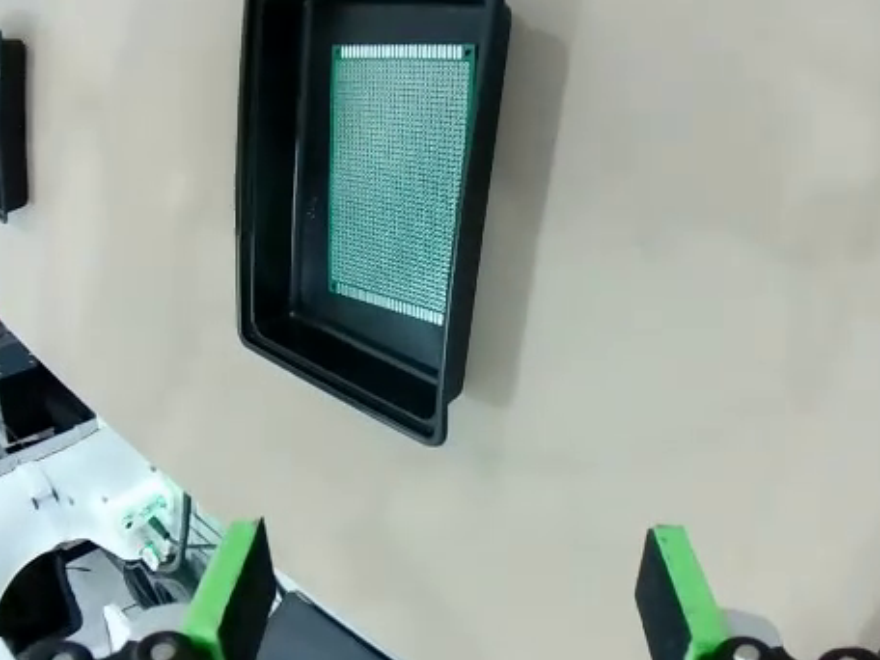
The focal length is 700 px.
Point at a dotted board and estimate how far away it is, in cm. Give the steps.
Location: (400, 178)
Endpoints: (393, 311), (404, 45)
Span in pixels = √((404 - 393)² + (311 - 45)²) = 266 px
True span ≈ 11.9 cm
Depth = focal length · true span / span in pixels = 700 · 11.9 / 266 = 31.3 cm
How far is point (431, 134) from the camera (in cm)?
27.6
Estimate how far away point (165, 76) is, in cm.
38.5
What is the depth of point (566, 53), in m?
0.234
